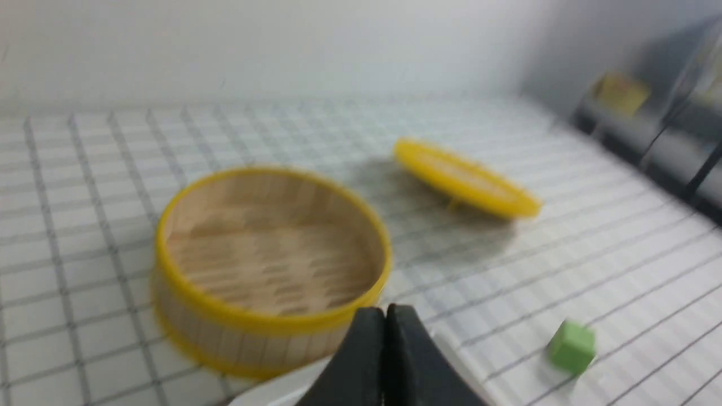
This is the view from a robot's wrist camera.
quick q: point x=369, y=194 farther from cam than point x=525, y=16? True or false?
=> false
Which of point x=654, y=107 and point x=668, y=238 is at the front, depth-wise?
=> point x=668, y=238
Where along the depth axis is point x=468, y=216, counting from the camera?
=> 74.5 centimeters
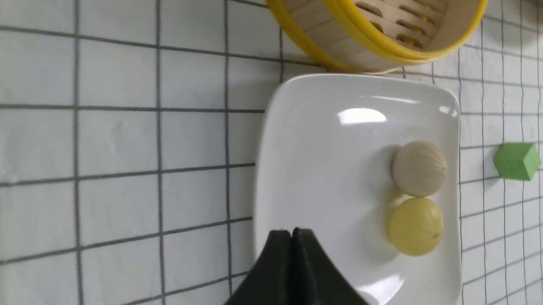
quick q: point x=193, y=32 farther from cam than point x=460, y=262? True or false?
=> false
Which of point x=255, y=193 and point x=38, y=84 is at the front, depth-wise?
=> point x=38, y=84
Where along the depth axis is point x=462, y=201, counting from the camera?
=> 44.2 centimeters
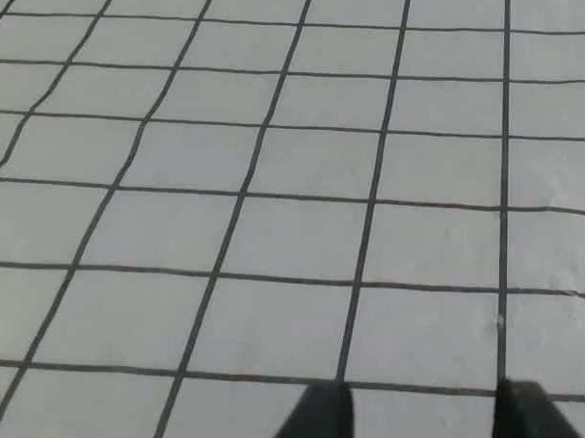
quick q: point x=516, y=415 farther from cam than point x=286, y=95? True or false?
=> false
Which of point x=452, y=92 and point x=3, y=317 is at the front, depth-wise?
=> point x=3, y=317
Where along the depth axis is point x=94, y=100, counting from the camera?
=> 37.4 centimeters
